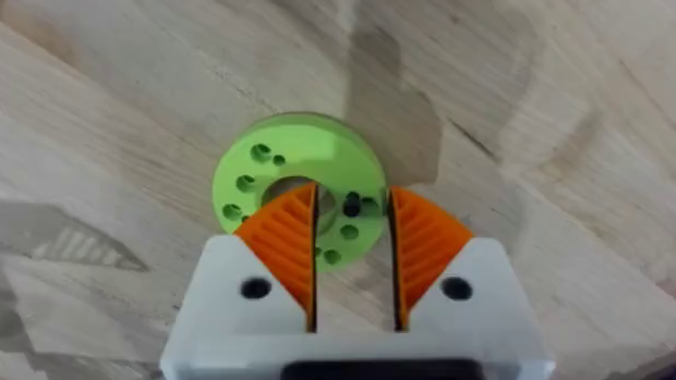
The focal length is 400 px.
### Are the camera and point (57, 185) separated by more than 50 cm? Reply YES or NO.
NO.

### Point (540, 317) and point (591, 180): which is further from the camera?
point (540, 317)

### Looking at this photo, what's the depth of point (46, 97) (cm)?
19.8

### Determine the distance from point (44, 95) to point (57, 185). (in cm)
5.4

